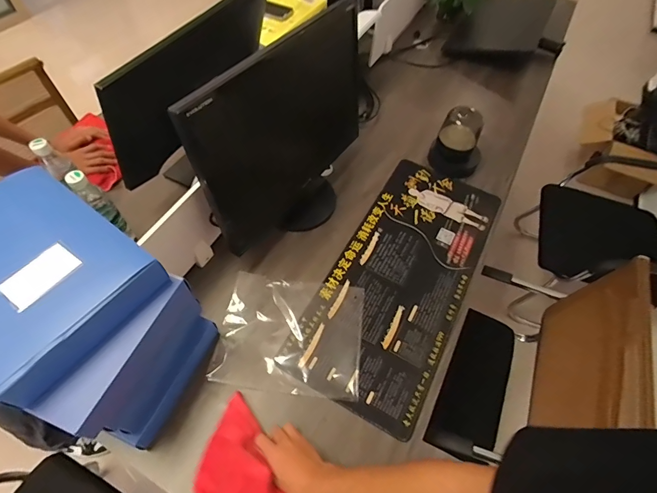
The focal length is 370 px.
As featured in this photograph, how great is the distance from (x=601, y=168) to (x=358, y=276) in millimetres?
1469

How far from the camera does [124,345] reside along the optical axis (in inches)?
21.05

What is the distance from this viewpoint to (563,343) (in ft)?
3.492

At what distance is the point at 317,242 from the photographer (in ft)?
2.973

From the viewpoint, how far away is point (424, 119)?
1.339m

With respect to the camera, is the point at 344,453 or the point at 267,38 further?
the point at 267,38

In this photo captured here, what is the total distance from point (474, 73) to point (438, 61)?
243mm

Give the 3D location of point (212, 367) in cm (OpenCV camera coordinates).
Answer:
(-22.6, 23.6, 72.1)

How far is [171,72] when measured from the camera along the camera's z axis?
89.7cm

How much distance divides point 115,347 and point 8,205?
11.14 inches

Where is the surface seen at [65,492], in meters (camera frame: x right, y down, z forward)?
(-0.636, 0.595, 0.895)

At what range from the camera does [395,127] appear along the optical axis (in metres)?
1.370

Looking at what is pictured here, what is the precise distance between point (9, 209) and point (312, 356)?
563mm

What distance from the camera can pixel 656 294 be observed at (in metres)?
1.156

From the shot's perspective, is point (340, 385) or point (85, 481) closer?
point (340, 385)

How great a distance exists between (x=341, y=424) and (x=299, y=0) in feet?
4.201

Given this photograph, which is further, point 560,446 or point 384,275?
point 384,275

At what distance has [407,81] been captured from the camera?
1.311 metres

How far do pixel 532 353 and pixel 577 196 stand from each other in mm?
694

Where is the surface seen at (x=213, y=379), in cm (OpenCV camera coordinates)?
(-21.5, 24.9, 69.5)

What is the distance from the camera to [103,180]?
0.968 meters

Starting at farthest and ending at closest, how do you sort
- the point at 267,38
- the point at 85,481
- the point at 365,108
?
the point at 365,108 → the point at 267,38 → the point at 85,481

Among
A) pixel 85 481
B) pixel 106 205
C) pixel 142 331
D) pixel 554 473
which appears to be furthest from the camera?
pixel 85 481
